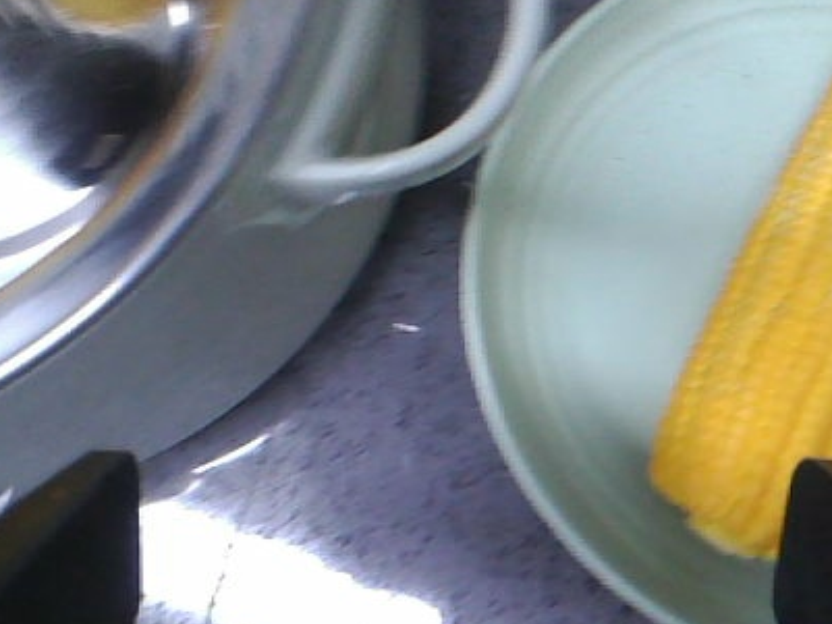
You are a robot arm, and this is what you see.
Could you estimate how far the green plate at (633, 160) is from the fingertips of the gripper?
About 19 cm.
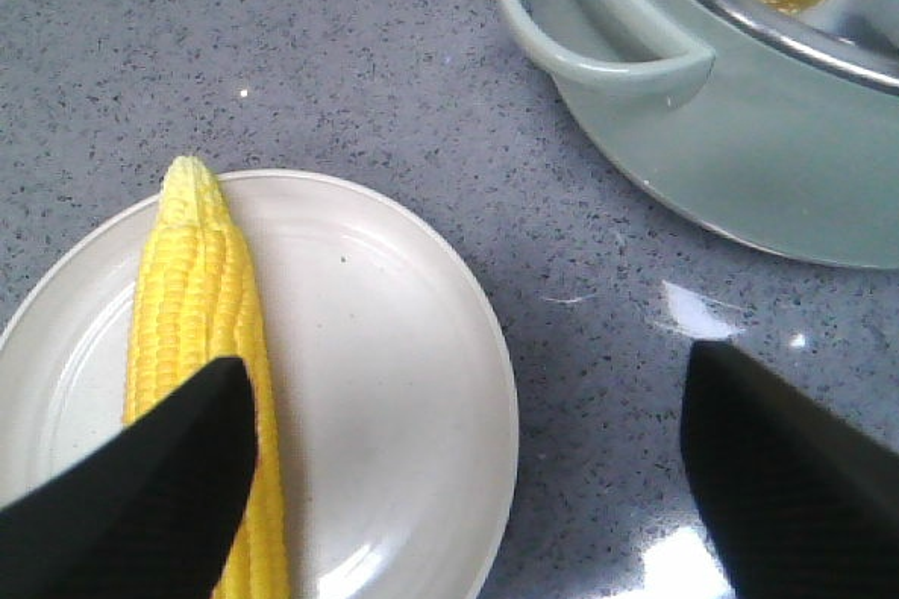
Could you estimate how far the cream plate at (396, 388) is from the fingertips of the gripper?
About 17 cm.
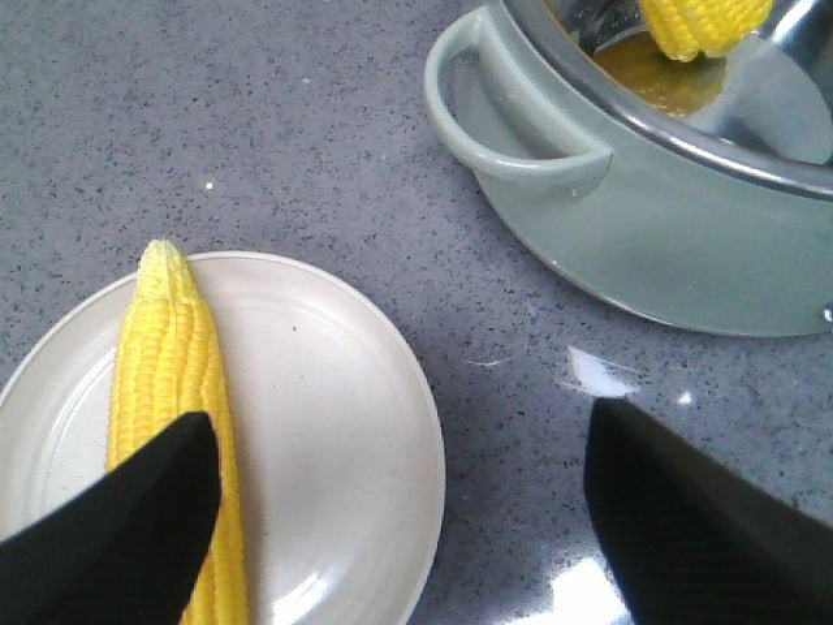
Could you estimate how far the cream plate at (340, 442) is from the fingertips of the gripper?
About 17 cm.
